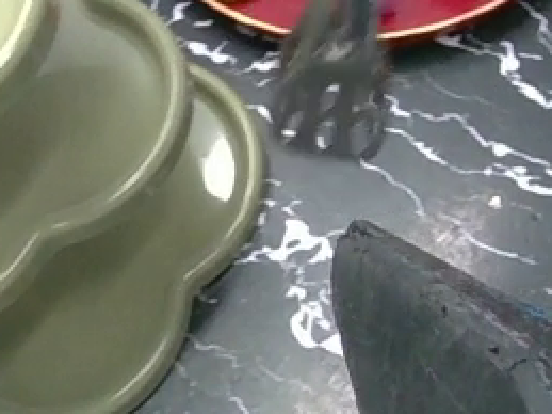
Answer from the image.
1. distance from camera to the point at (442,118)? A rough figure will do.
roughly 57 centimeters
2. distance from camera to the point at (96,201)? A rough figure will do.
roughly 41 centimeters
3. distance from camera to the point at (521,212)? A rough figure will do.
roughly 54 centimeters
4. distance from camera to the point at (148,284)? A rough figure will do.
roughly 54 centimeters
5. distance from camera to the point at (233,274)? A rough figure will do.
roughly 54 centimeters
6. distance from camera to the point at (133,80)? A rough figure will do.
roughly 44 centimeters
